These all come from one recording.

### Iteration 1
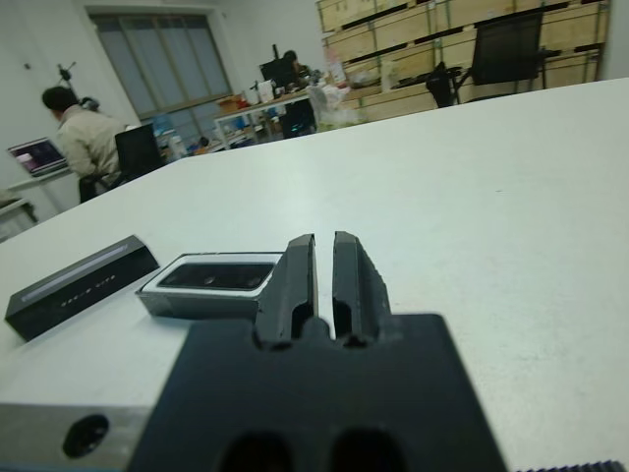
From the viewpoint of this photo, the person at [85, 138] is 5.8 ft away.
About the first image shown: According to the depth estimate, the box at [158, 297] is 0.6 ft from the camera.

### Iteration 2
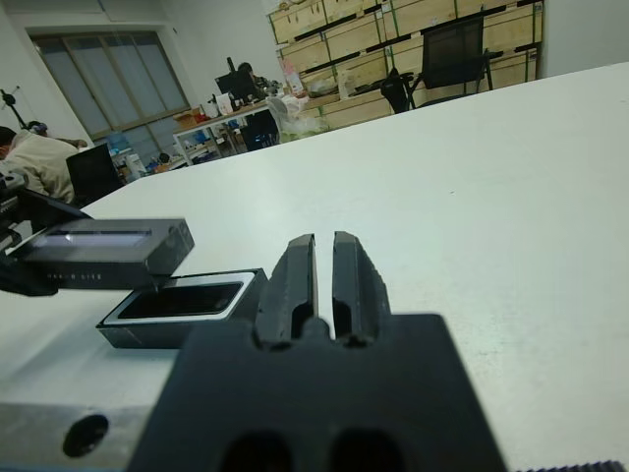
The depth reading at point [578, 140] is 0.9 ft.
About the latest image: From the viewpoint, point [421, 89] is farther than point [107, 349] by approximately 6.9 ft.
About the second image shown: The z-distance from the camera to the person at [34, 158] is 5.4 ft.
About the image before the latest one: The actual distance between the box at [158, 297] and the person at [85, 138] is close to 7.2 ft.
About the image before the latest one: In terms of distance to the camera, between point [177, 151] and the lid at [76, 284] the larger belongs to point [177, 151].
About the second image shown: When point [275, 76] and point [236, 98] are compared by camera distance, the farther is point [275, 76].
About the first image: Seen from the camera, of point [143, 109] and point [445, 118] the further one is point [143, 109].
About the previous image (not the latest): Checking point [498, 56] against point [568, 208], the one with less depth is point [568, 208].
